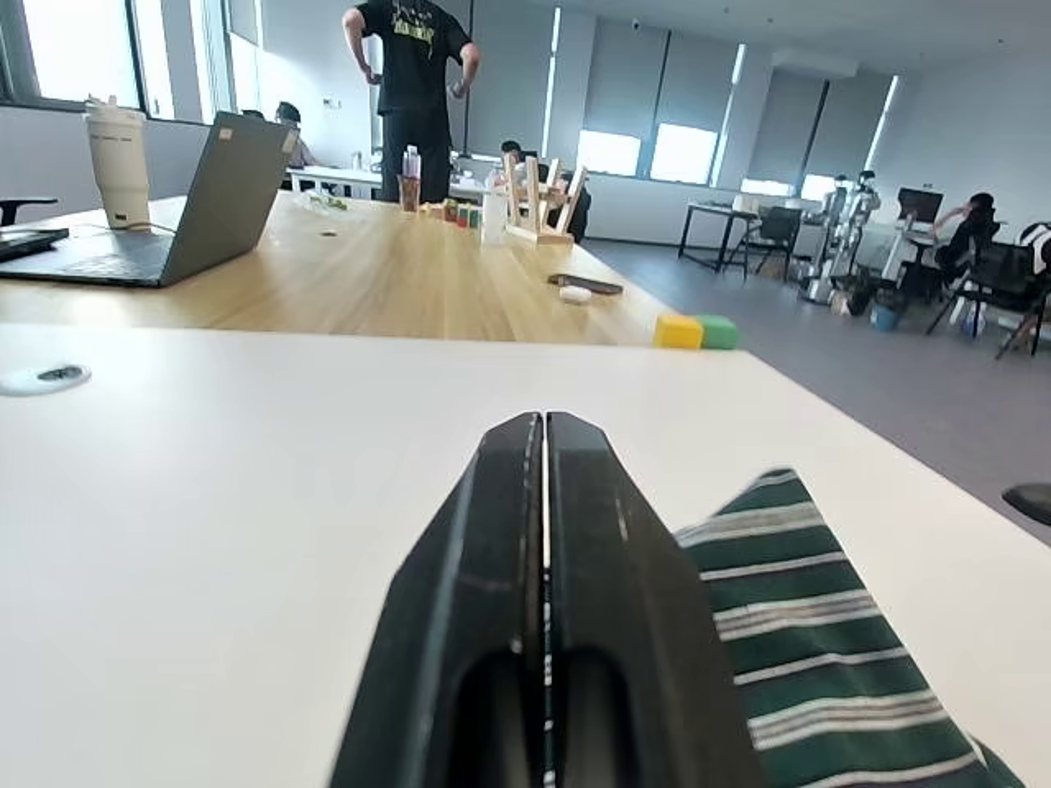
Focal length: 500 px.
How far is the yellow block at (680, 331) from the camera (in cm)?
59.8
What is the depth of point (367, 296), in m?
0.695
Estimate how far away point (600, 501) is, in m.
0.067
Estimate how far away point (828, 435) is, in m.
0.434
